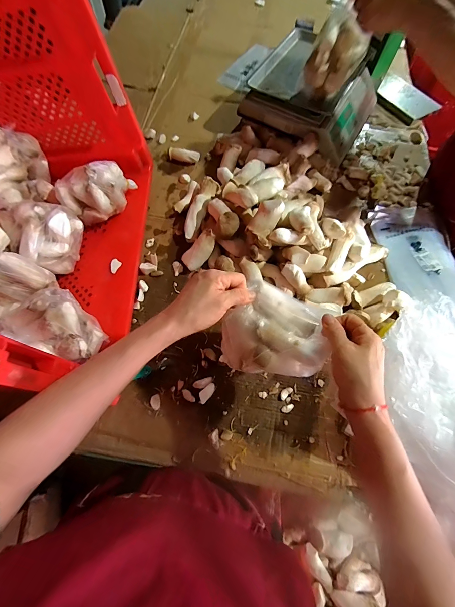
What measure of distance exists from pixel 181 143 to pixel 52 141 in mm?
320

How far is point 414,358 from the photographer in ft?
1.37

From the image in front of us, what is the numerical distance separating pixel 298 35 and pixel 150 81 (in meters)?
0.45

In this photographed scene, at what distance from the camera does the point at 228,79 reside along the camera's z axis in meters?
0.91

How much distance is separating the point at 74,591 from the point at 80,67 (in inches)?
28.52

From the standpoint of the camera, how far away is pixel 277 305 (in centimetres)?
38.5

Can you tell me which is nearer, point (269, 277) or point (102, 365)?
point (102, 365)

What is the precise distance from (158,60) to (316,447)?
1164mm

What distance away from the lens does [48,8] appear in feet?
1.46

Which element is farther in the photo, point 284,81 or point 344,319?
point 284,81

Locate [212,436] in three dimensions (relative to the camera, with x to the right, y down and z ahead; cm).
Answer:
(-2.6, 23.1, 49.2)

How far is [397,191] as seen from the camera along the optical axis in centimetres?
73.6

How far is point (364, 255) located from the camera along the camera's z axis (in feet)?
1.85

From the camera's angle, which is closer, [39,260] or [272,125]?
[39,260]

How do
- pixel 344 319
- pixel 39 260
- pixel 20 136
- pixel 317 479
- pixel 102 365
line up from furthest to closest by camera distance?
pixel 20 136, pixel 39 260, pixel 317 479, pixel 344 319, pixel 102 365

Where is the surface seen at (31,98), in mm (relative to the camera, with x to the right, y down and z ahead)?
(-374, -391, 541)

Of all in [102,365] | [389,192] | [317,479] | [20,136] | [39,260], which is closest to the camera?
[102,365]

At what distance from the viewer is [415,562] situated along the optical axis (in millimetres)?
249

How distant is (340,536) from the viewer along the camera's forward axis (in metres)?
0.65

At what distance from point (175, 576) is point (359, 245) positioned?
1.849 feet

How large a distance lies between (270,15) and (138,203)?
1.09 meters

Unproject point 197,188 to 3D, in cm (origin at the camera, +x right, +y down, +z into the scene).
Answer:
(-7.4, -27.9, 69.3)

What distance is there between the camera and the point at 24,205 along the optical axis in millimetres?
531
